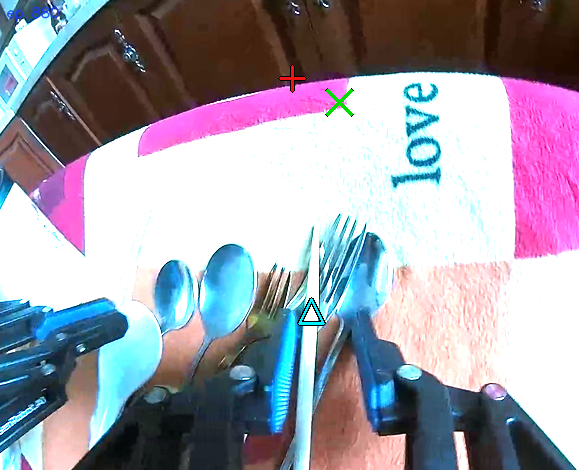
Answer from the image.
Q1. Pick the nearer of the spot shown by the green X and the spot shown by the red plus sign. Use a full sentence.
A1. In the depth comparison of the spot shown by the green X and the spot shown by the red plus sign, the closer one is the spot shown by the green X.

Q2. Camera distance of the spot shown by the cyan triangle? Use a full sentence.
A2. Relative to the camera, the spot shown by the cyan triangle sits at a depth of 4.8 in.

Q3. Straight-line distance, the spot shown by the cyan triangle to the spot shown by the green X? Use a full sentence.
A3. The distance separating the spot shown by the cyan triangle and the spot shown by the green X is roughly 4.1 in.

